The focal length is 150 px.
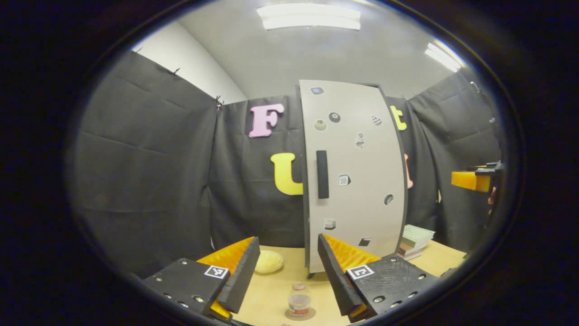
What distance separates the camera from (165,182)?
0.645 metres

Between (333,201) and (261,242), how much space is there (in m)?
0.792

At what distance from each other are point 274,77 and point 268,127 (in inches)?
68.40

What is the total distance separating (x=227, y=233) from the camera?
3.145 ft

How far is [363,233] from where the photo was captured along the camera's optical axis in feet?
1.329

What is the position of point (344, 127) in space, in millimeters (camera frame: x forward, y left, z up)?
(483, -207, 154)

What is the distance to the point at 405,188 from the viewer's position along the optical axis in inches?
15.52

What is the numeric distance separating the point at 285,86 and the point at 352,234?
9.137 feet

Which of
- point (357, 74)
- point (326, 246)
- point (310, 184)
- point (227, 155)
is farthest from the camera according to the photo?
point (357, 74)

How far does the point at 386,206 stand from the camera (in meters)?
0.407

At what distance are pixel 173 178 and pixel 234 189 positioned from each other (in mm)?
449

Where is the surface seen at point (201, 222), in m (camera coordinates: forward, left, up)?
(0.847, 0.640, -0.486)

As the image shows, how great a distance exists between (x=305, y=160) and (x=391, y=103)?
1240 mm

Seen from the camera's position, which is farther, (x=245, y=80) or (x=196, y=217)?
(x=245, y=80)

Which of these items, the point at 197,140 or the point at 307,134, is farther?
the point at 197,140

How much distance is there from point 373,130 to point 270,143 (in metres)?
0.726

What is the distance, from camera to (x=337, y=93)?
51.4cm

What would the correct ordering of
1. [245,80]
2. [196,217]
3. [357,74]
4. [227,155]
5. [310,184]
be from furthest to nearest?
[245,80]
[357,74]
[227,155]
[196,217]
[310,184]

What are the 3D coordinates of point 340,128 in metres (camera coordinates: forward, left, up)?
(0.485, -0.189, 0.148)

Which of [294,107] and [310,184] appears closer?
[310,184]

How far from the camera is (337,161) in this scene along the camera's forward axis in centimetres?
46.9

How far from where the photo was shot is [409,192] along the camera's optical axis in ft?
2.776

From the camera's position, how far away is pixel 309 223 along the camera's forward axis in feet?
1.502
